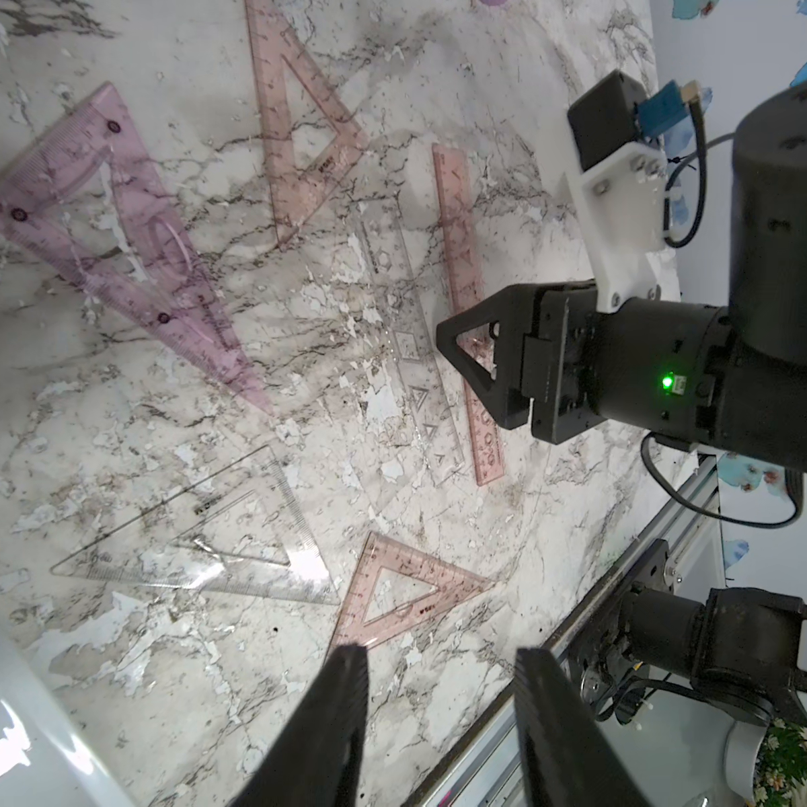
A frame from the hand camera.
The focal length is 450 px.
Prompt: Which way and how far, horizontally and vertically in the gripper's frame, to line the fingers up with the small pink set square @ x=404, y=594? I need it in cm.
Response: You'd move 2.0 cm left and 12.4 cm down.

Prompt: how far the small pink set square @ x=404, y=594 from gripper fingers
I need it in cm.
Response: Roughly 18.2 cm.

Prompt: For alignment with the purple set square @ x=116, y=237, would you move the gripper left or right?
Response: Left, as far as I can tell.

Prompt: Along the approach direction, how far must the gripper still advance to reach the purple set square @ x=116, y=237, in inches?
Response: About 4.7 in along the axis.

